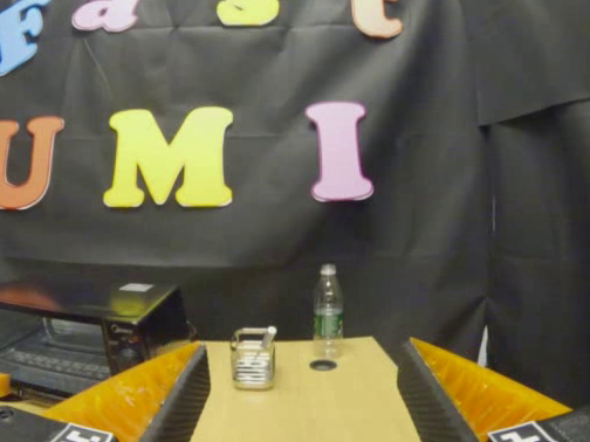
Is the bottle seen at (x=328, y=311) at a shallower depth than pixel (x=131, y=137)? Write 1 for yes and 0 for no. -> 1
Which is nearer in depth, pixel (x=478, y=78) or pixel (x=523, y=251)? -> Pixel (x=523, y=251).
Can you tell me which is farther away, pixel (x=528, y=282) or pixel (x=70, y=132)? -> Pixel (x=70, y=132).
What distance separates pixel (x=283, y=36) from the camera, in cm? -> Approx. 99.2 centimetres.
